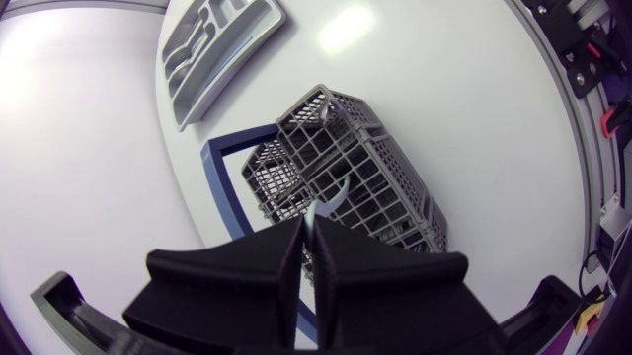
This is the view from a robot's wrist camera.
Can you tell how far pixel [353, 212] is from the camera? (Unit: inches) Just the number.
7.7
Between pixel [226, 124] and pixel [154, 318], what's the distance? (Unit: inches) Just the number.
18.1
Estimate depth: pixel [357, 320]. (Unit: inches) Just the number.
1.3
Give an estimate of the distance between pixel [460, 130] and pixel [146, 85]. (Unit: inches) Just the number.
37.9
